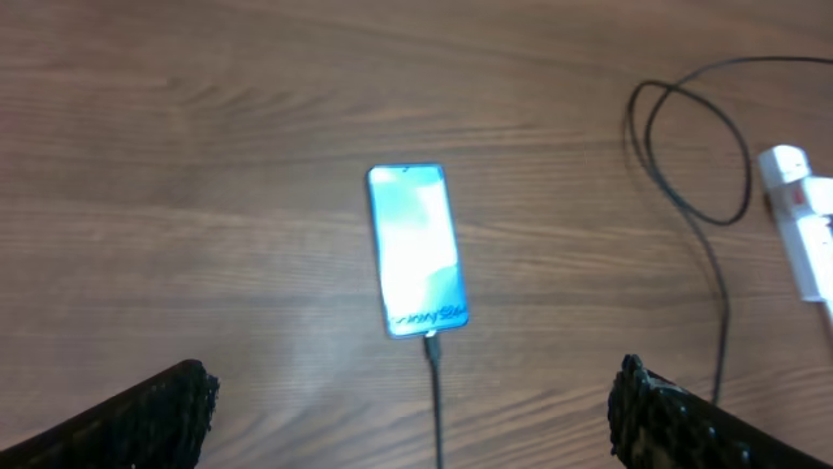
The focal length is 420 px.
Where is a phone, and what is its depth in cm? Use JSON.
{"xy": [421, 272], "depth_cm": 38.5}
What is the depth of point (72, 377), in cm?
29.5
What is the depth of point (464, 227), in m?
0.419
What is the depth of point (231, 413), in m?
0.318
